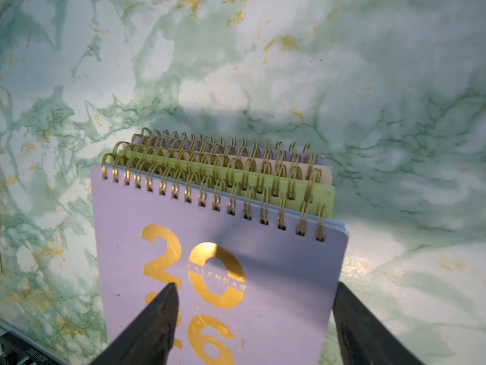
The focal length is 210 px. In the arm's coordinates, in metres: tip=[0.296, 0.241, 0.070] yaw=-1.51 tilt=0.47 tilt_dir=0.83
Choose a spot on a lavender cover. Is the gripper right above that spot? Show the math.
Lavender cover: pixel (271, 329)
Where the gripper would land: (255, 285)
Error right in the picture ≈ 0.008 m
Error up in the picture ≈ -0.023 m
Picture right, in the arm's axes = (cos(yaw), sin(yaw)) = (cos(-1.51), sin(-1.51)) = (0.061, -0.998)
Picture up, in the arm's axes = (-sin(yaw), cos(yaw)) = (0.998, 0.061)
Move = error right × picture right + error up × picture up = 0.008 × (0.061, -0.998) + (-0.023) × (0.998, 0.061) = (-0.022, -0.009) m
Target = tip + move = (0.296, 0.241) + (-0.022, -0.009) = (0.274, 0.232) m
Length of the move = √((-0.022)² + (-0.009)²) = 0.024 m
Lined up (within 0.02 m)? 0.024 ≥ 0.02, so no
